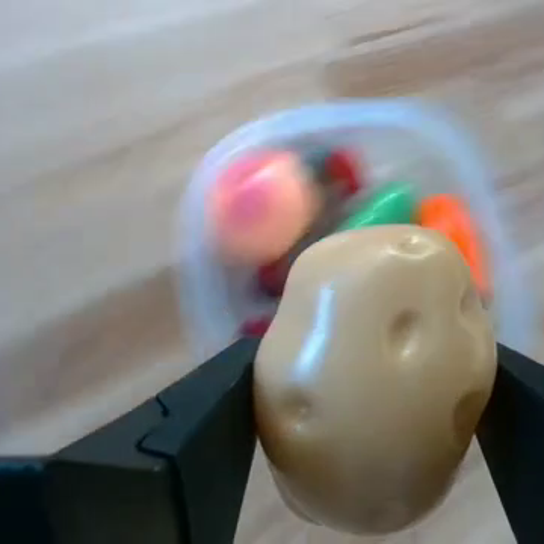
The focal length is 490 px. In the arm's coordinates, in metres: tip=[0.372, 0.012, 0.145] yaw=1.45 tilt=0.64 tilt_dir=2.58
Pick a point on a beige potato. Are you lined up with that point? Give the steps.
Beige potato: at (374, 370)
Where the gripper would land, going straight down: (374, 361)
Gap right in the image: about -0.012 m
Gap up in the image: about -0.003 m
Image right, in the arm's axes = (cos(yaw), sin(yaw)) = (cos(1.45), sin(1.45)) = (0.121, 0.993)
Image up, in the arm's axes = (-sin(yaw), cos(yaw)) = (-0.993, 0.121)
Move = gap right * image right + gap up * image up = -0.012 * (0.121, 0.993) + (-0.003) * (-0.993, 0.121) = (0.002, -0.012) m
New position = tip + move = (0.372, 0.012) + (0.002, -0.012) = (0.374, 0.000) m
Distance to move = sqrt(0.002^2 + (-0.012)^2) = 0.012 m
Lined up (within 0.02 m)? 0.012 < 0.02, so yes
